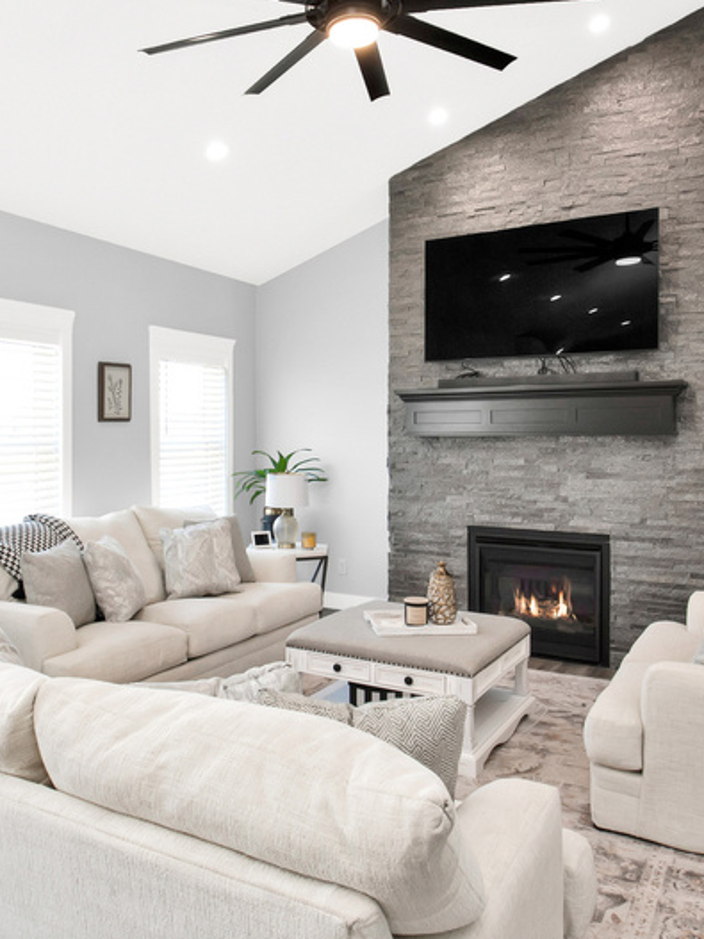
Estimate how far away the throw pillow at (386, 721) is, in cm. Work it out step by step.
Edges: (265, 693), (457, 786)
Physical size ≈ 38.4 cm
Apparent size = √((457 - 265)² + (786 - 693)²) = 213 px
Focal length ≈ 820 px
Distance = focal length × physical size / apparent size = 820 × 38.4 / 213 = 147.8 cm
